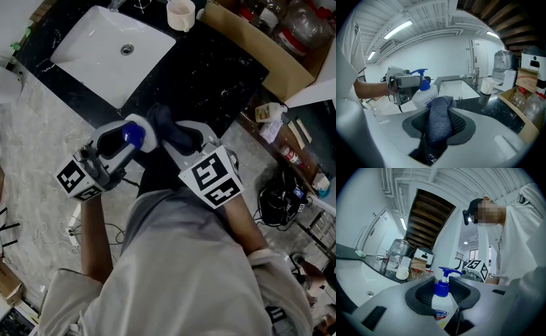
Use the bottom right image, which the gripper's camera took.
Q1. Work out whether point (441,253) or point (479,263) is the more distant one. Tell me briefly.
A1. Of point (441,253) and point (479,263), the more remote from the camera is point (441,253).

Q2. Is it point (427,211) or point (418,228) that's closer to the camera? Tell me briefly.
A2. Of point (427,211) and point (418,228), the one in front from the camera's view is point (427,211).

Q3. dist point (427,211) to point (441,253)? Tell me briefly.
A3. The distance separating point (427,211) and point (441,253) is roughly 5.0 feet.

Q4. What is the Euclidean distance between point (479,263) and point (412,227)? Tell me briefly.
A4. The vector from point (479,263) to point (412,227) has a length of 7.7 feet.

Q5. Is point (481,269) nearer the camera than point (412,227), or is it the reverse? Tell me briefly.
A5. Between point (481,269) and point (412,227), the one that comes first in depth is point (481,269).

